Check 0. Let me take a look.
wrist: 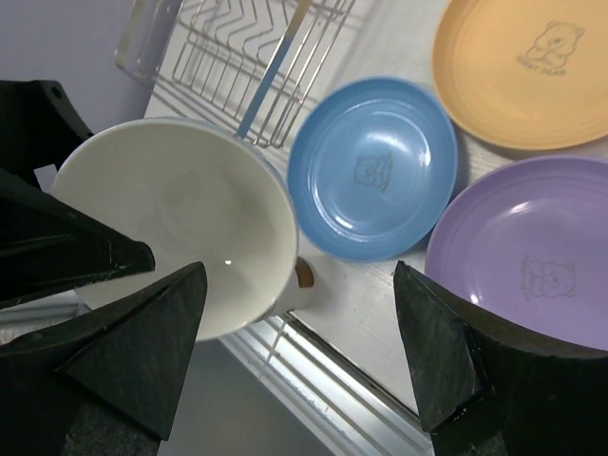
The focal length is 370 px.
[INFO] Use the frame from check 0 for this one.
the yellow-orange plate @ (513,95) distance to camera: 342 millimeters
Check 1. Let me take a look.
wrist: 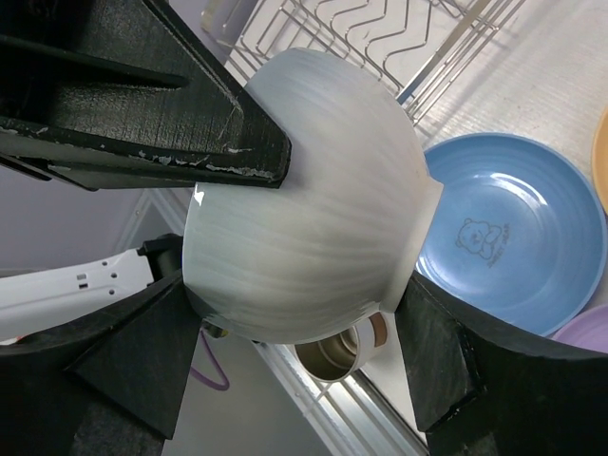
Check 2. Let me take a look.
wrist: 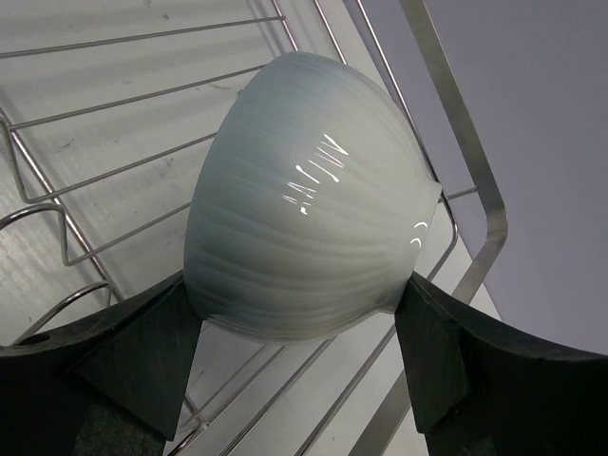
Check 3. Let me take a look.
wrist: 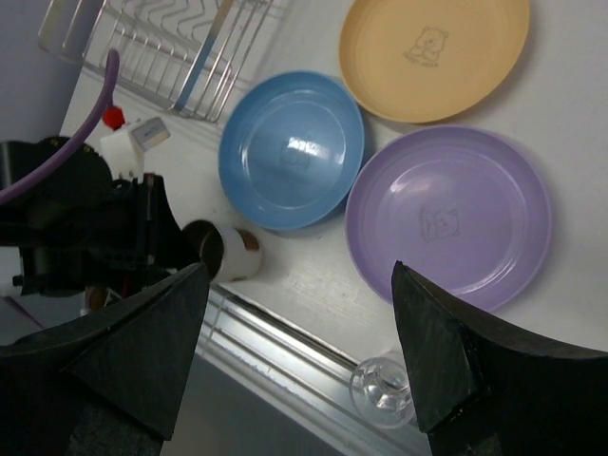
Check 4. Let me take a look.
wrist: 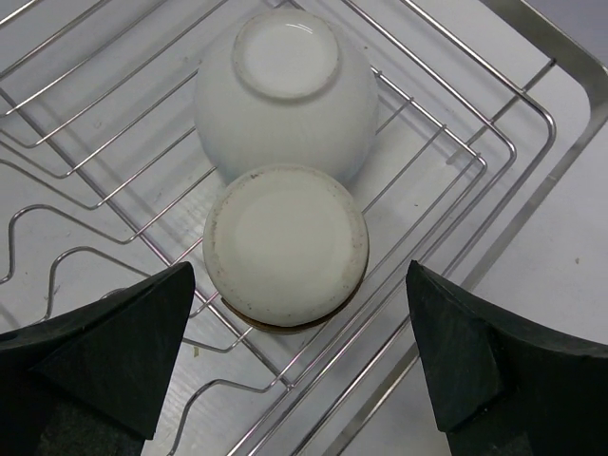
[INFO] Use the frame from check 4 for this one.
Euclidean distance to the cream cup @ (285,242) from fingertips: 16 millimeters
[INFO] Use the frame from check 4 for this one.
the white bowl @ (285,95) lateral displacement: 8 millimeters to the left
